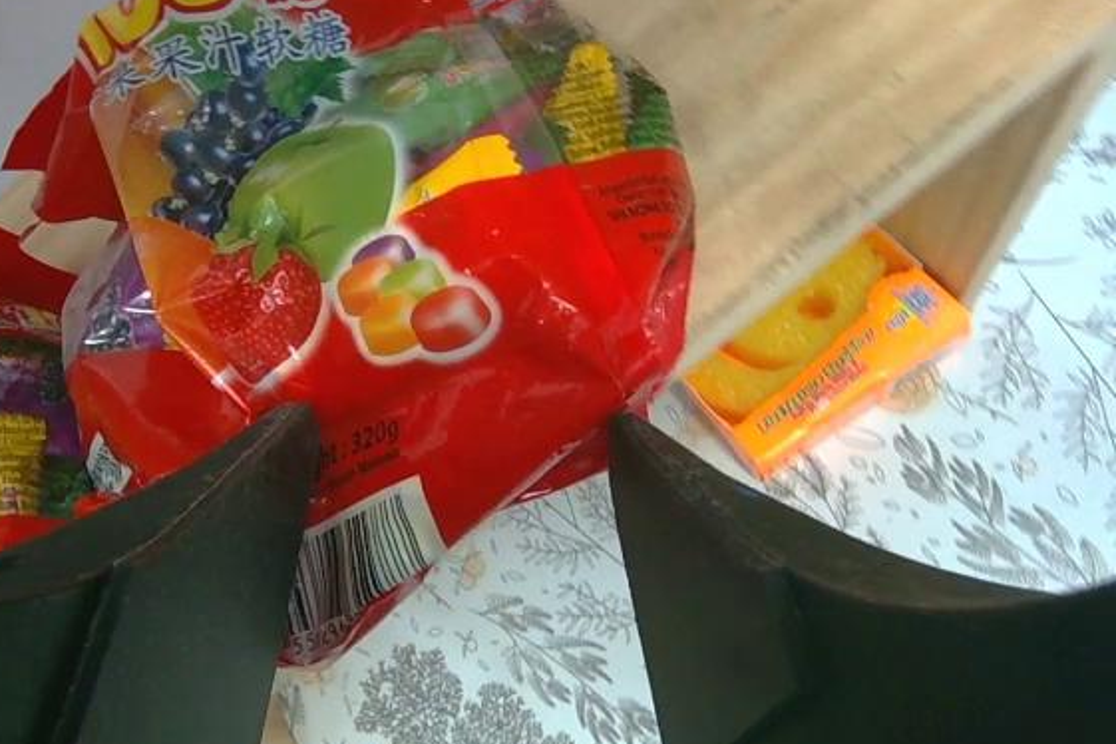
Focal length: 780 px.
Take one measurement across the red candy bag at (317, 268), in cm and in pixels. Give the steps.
True size ≈ 13.4 cm
Edge pixels: (101, 487), (570, 14)
Apparent size = √((570 - 101)² + (487 - 14)²) = 666 px
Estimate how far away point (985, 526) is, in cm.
31.5
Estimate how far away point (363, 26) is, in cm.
15.9
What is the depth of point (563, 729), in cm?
35.3
